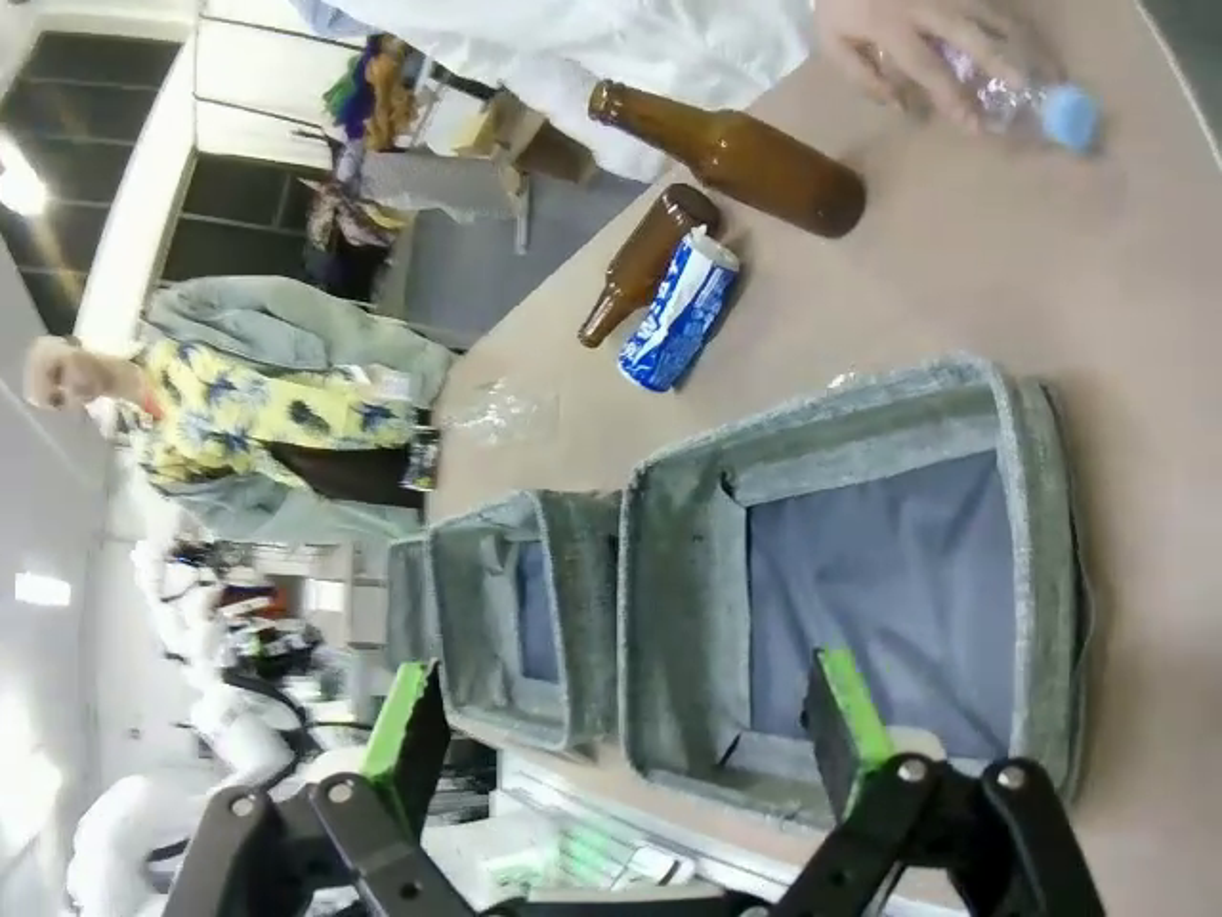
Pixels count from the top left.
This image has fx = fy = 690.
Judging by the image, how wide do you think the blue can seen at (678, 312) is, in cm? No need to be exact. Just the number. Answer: 5
